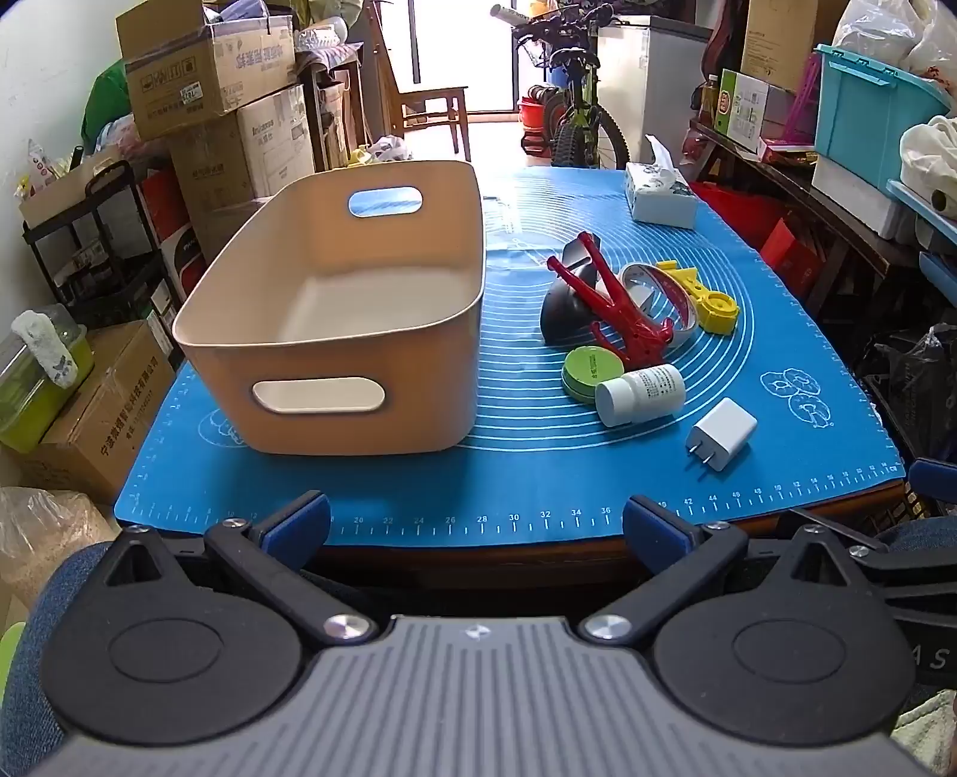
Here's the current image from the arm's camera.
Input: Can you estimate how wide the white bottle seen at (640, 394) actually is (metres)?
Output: 0.037 m
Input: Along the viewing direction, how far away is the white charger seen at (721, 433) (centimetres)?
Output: 27.8 cm
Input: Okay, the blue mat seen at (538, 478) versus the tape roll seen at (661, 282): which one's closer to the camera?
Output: the blue mat
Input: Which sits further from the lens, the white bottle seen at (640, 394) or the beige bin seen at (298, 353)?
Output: the white bottle
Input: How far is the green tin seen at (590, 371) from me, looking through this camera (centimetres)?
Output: 33.1 cm
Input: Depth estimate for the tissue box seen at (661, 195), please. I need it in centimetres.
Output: 52.8 cm
